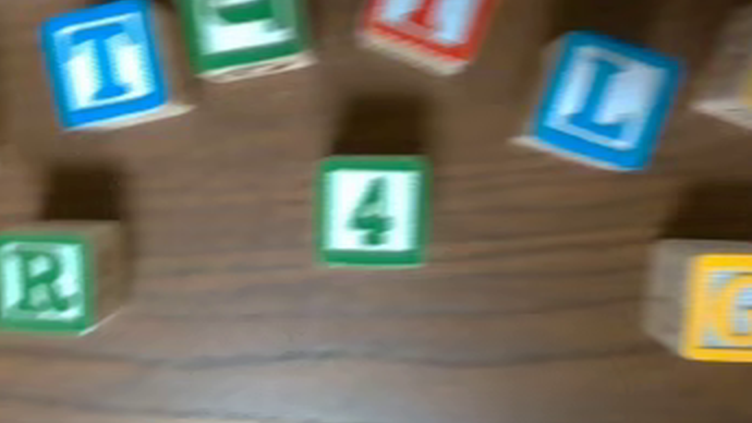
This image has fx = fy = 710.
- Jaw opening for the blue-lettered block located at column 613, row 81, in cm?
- 3.3cm
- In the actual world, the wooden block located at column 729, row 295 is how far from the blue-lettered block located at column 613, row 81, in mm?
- 67mm
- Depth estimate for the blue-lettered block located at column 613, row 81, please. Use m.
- 0.184m
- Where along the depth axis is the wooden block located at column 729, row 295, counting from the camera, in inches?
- 7.6in
